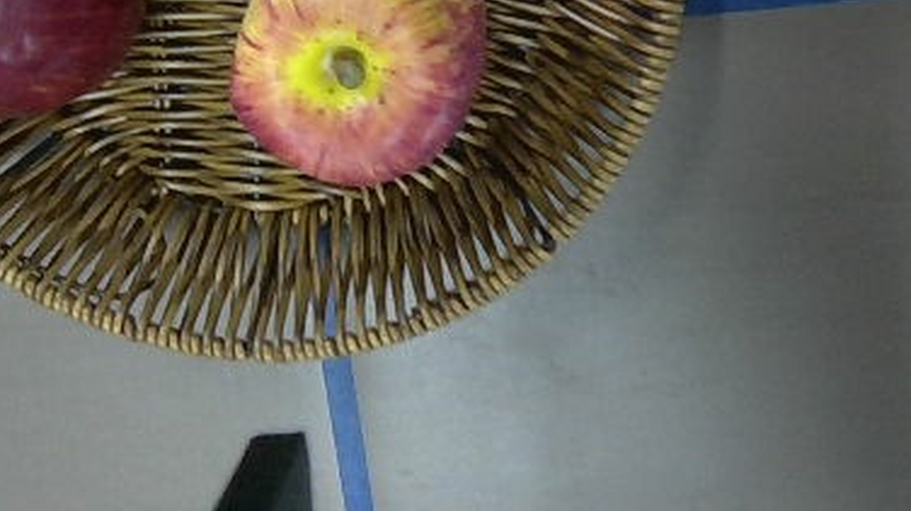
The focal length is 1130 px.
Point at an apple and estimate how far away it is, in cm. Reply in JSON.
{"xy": [357, 61], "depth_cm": 28.9}
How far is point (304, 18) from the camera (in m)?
0.284
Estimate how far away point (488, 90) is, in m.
0.360
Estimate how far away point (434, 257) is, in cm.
36.0
